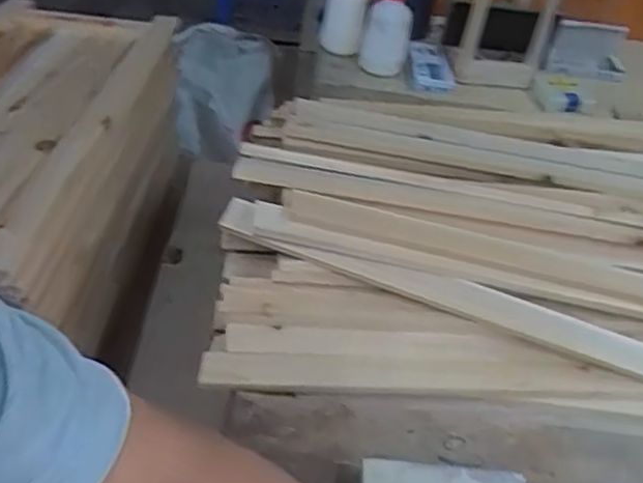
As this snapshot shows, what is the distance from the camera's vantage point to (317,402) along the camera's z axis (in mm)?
485

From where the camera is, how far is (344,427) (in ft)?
1.533

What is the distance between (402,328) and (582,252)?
16.6 centimetres

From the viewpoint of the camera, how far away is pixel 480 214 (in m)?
0.554

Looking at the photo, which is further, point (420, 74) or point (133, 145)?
point (420, 74)

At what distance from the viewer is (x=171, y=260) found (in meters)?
0.975

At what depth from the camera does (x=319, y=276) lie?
0.535 meters

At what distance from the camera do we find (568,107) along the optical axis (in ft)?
3.029

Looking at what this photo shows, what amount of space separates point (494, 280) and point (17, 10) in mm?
645

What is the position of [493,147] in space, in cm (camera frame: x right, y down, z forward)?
(17.0, -9.2, 64.7)

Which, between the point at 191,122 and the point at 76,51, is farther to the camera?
the point at 191,122

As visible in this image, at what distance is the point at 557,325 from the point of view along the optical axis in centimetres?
53.0

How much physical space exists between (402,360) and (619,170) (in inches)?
12.66

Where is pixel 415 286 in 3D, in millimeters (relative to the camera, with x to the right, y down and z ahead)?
(75, 36, 530)

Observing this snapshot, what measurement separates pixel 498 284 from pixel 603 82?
652 millimetres

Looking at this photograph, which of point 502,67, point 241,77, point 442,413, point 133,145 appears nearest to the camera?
point 442,413

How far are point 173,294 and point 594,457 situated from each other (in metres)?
0.651

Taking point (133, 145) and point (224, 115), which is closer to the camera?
point (133, 145)

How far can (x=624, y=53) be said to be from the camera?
1051 mm

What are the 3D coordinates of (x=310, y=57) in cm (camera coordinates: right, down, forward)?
(-3.0, -48.4, 173.2)

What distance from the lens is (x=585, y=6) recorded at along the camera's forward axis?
1.070 metres

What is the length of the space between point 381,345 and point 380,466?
4.45 inches

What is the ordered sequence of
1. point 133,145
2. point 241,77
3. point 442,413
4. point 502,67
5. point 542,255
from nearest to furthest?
point 442,413 → point 542,255 → point 133,145 → point 502,67 → point 241,77
